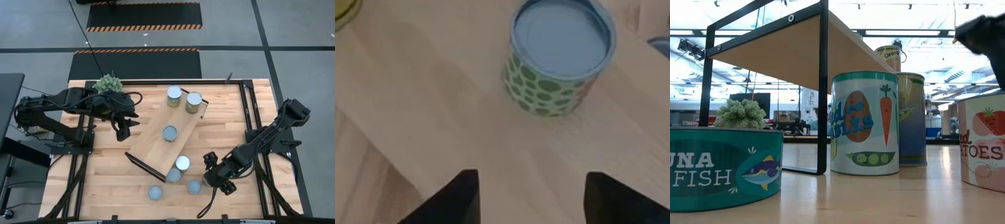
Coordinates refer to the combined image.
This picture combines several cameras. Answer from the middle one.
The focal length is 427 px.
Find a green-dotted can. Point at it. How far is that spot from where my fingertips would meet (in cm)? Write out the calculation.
Where the fingertips would meet: at (541, 196), depth ≈ 11.0 cm
Green-dotted can: at (558, 52), depth ≈ 25.1 cm
Ahead = object depth - fingertip depth = 25.1 - 11.0 = 14.1 cm
Right of the fingertips ≈ 2.3 cm
Down from the fingertips ≈ -6.0 cm
Distance = √(ahead² + right² + down²) = √(14.1² + 2.3² + (-6.0)²) = 15.5 cm
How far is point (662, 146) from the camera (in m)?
0.293
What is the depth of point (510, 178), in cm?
27.7
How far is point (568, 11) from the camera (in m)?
0.262
